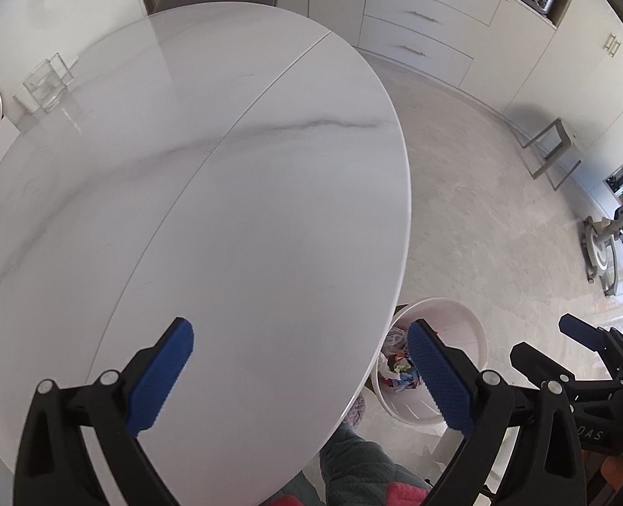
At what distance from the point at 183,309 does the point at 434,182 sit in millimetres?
1252

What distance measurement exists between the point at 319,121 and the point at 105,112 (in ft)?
1.211

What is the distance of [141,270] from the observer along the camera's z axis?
0.767 ft

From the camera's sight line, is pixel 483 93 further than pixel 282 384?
Yes

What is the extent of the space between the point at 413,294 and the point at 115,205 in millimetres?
1003

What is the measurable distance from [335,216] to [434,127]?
141.5 centimetres

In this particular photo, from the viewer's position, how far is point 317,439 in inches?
7.86

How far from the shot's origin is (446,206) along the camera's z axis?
1.131m

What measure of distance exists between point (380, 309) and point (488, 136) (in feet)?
5.756

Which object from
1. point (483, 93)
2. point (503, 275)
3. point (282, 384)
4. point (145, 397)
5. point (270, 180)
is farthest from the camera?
point (483, 93)

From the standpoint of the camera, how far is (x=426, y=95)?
1390 mm

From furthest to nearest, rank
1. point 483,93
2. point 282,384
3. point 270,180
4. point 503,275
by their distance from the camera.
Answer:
point 483,93
point 503,275
point 270,180
point 282,384

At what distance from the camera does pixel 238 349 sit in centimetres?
22.0

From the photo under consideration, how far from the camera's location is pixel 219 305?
231 mm

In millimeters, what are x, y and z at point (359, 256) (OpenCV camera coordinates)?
(46, 3, 254)

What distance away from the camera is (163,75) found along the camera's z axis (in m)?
0.331

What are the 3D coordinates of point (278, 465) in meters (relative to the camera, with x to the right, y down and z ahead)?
(-0.029, 0.199, 0.188)

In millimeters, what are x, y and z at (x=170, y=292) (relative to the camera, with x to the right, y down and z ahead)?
(-137, 39, 230)

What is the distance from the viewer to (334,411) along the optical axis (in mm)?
209

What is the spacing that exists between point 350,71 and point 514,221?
133.6 centimetres

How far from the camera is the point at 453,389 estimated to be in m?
0.073

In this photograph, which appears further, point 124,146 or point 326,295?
point 124,146

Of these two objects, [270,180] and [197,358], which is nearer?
[197,358]
